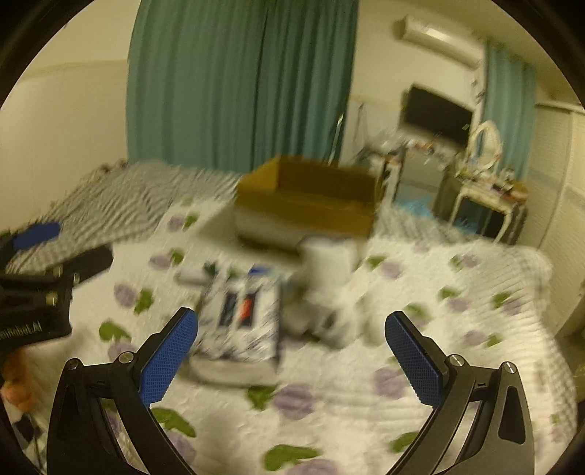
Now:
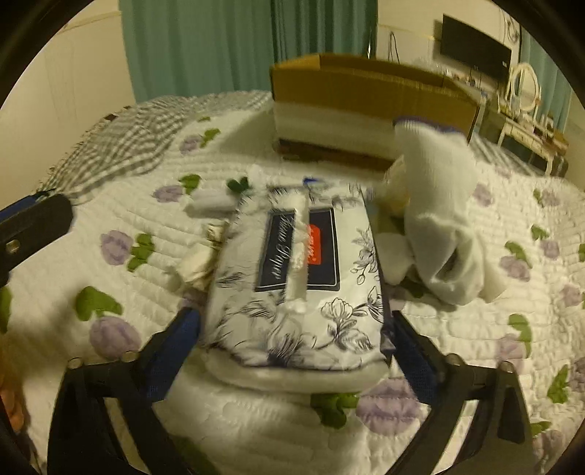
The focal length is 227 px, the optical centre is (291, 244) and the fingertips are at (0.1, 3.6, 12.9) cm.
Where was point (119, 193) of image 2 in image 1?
[125, 256]
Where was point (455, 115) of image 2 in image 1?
[357, 223]
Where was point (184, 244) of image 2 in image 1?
[174, 302]
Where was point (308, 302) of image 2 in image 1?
[239, 332]
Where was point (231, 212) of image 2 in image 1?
[204, 284]
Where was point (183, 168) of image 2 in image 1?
[171, 245]
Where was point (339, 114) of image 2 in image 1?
[279, 221]
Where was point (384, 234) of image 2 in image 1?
[295, 304]
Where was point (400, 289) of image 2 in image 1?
[307, 337]
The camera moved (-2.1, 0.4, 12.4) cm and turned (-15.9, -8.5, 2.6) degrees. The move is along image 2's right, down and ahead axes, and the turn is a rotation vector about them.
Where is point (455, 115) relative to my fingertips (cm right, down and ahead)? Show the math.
Match in image 1: (357, 223)
Lens distortion: too large to triangulate
Depth: about 14.2 cm
Right of the camera: about 15.2 cm
Down from the camera: about -12.0 cm
Offset = (right, down, depth) - fingertips = (15.2, -12.0, 14.2) - (0.1, 3.6, 12.9) = (15.1, -15.6, 1.3) cm
Is that point where the fingertips would close? no
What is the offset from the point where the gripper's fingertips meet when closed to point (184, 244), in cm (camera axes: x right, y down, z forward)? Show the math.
Match in image 1: (174, 302)
Lens distortion: too large to triangulate
Depth: about 18.6 cm
Right of the camera: about -9.5 cm
Down from the camera: about 0.0 cm
Offset = (right, down, depth) - fingertips = (-9.5, 0.0, 18.6) - (0.1, 3.6, 12.9) = (-9.6, -3.6, 5.7) cm
Is that point where the fingertips would close? no
